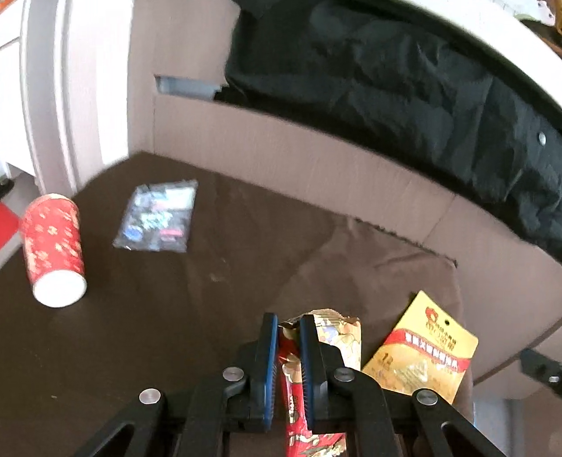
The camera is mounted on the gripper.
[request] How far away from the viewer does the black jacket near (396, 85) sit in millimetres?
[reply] 239 millimeters
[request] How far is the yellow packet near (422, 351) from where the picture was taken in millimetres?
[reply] 213 millimeters
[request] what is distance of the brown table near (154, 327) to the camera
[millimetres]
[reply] 191 millimeters
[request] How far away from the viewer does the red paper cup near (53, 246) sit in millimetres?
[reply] 164 millimeters
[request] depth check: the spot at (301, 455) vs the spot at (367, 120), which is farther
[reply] the spot at (367, 120)
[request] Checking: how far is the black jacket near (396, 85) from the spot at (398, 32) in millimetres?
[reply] 62 millimeters
